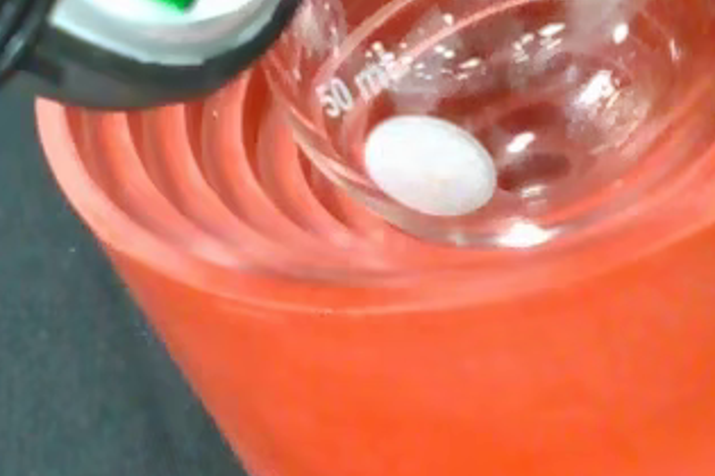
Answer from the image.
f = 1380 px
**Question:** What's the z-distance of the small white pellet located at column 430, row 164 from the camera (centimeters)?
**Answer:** 14.0 cm

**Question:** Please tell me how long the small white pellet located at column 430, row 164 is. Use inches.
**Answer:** 0.5 in

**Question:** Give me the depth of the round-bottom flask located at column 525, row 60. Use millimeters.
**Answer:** 140 mm

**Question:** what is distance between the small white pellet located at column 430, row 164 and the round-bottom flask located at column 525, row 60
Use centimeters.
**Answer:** 1.4 cm

